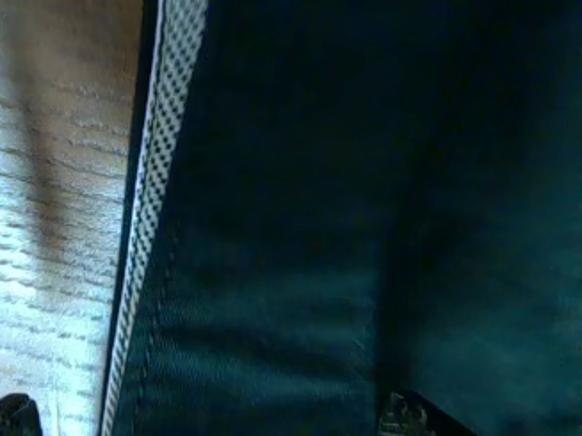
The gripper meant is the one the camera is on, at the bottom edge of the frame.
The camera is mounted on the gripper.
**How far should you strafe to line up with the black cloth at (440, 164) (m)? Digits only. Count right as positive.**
0.046

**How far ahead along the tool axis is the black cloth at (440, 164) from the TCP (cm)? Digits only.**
3.6

